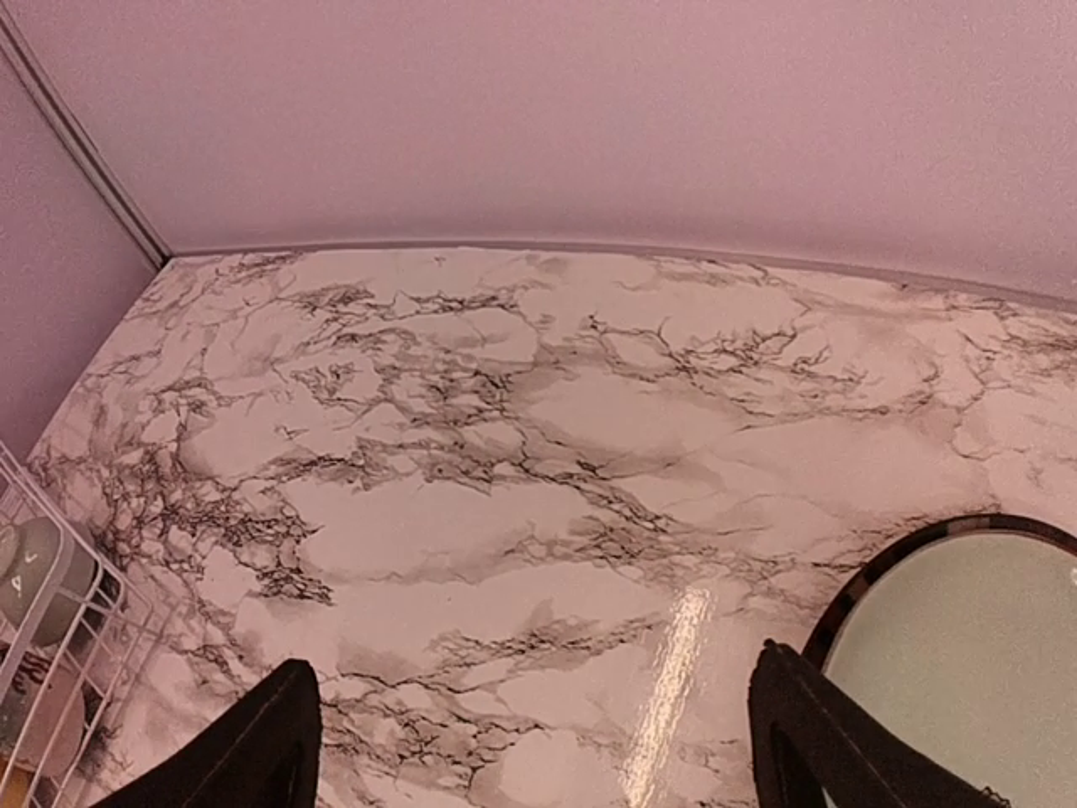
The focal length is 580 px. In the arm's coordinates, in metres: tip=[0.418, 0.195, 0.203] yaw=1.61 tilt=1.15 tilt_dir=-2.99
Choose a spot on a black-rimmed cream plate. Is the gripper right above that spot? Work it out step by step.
Black-rimmed cream plate: pixel (951, 635)
Where the gripper would land: (626, 754)
Gap right in the picture ≈ 0.166 m
Gap up in the picture ≈ 0.025 m
Picture right, in the arm's axes = (cos(yaw), sin(yaw)) = (cos(1.61), sin(1.61)) = (-0.039, 0.999)
Picture up, in the arm's axes = (-sin(yaw), cos(yaw)) = (-0.999, -0.039)
Move = gap right · picture right + gap up · picture up = 0.166 · (-0.039, 0.999) + 0.025 · (-0.999, -0.039) = (-0.031, 0.165) m
Goal = tip + move = (0.418, 0.195) + (-0.031, 0.165) = (0.387, 0.360) m
Distance to move = √((-0.031)² + 0.165²) = 0.168 m
Lined up (within 0.02 m)? 0.168 ≥ 0.02, so no
